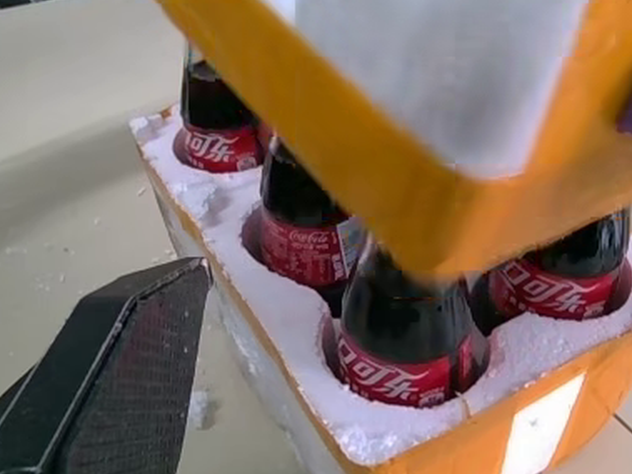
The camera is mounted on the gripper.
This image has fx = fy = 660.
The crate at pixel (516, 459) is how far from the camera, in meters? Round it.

I'd estimate 0.27 meters.

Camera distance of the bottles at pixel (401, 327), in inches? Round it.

The bottles at pixel (401, 327) sits about 9 inches away.

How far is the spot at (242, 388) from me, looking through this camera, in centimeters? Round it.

Roughly 36 centimeters from the viewpoint.

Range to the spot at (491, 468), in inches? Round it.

That's 10 inches.

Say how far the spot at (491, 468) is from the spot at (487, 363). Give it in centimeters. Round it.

approx 5 centimeters

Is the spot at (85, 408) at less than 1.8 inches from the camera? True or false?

false

